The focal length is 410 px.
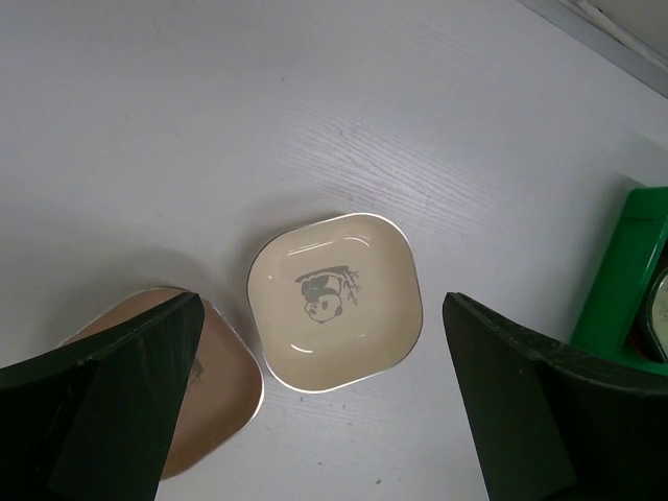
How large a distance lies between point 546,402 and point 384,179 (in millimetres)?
302

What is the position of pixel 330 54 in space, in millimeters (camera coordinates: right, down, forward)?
(-6, -167, 336)

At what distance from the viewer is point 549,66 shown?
39.0 cm

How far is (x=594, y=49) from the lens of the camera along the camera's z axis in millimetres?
400

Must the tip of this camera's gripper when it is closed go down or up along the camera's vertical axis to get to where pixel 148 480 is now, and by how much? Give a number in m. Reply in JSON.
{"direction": "down", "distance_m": 0.044}

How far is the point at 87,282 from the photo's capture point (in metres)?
0.318

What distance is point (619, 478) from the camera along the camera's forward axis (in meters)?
0.063

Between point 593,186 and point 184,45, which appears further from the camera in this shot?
point 593,186

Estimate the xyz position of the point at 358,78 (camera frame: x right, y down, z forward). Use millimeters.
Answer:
(18, -151, 345)

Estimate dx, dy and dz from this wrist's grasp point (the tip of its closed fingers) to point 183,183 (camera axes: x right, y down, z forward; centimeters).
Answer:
(-11.6, -7.4, 17.4)

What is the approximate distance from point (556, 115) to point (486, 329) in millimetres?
376

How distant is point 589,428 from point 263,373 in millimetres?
328

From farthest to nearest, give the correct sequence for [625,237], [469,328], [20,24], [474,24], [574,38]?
[625,237] → [574,38] → [474,24] → [20,24] → [469,328]

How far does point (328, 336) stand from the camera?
0.377 meters

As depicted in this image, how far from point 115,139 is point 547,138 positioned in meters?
0.390

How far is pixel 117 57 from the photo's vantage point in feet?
0.976

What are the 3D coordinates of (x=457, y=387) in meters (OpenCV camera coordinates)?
(0.126, 0.137, 0.425)

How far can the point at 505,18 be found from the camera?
1.216 ft

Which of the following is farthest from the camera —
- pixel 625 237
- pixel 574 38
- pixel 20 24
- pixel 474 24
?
pixel 625 237

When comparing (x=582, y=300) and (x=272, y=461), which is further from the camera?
(x=582, y=300)

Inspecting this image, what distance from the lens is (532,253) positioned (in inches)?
16.59

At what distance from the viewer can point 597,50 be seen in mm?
401

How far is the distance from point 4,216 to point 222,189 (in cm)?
15.7

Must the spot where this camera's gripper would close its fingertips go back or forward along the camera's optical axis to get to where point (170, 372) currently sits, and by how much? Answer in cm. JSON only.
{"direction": "back", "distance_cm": 2.7}

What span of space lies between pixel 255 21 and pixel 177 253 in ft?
0.634

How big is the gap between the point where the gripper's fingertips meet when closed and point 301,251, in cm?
21.0

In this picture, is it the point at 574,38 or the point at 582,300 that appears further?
the point at 582,300
